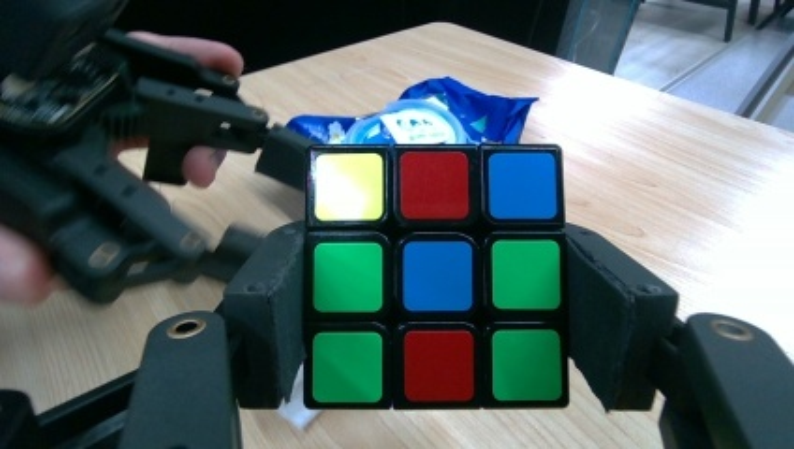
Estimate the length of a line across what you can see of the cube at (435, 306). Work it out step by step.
Real span ~ 5.5 cm
Edges: (435, 146), (435, 406)
Span in the image = 406 - 146 = 260 px
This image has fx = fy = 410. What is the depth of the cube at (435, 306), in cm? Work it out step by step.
Distance from the camera = focal length * real span / span in the image = 410 * 5.5 / 260 = 8.7 cm
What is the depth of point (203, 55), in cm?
18.9
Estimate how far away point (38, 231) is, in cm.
10.7
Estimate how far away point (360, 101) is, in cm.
41.7
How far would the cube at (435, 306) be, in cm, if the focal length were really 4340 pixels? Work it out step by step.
Distance from the camera = focal length * real span / span in the image = 4340 * 5.5 / 260 = 91.8 cm
